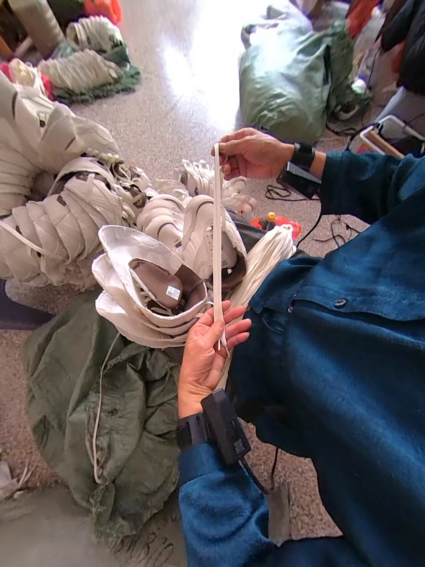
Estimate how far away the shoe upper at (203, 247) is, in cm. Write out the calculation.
Endpoints: (211, 197), (211, 282)
Physical size ≈ 18.6 cm
Size in the image = 282 - 197 = 85 px
Focal length ≈ 190 px
Distance from the camera = focal length * physical size / size in the image = 190 * 18.6 / 85 = 41.6 cm
